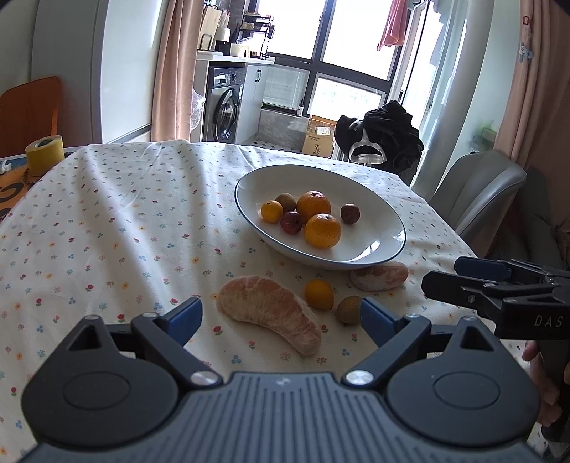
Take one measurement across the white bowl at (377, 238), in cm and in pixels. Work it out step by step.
Actual size ≈ 19.7 cm
Edges: (235, 190), (403, 246)
Size in the image = √((403 − 235)² + (246 − 190)²) = 177 px
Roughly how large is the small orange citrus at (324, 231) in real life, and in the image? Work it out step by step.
Actual size ≈ 3.9 cm
Edges: (304, 231), (341, 231)
Size in the image = 341 − 304 = 37 px
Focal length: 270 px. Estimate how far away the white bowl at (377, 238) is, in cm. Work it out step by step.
Depth = focal length × actual size / size in the image = 270 × 19.7 / 177 = 30.1 cm
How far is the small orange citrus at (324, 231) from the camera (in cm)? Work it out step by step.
Depth = focal length × actual size / size in the image = 270 × 3.9 / 37 = 28.5 cm
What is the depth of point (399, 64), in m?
1.986
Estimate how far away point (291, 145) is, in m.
2.789
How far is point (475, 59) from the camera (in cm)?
77.8
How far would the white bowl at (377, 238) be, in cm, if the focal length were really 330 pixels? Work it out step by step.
Depth = focal length × actual size / size in the image = 330 × 19.7 / 177 = 36.7 cm
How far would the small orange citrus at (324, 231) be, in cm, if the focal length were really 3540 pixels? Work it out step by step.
Depth = focal length × actual size / size in the image = 3540 × 3.9 / 37 = 373.1 cm
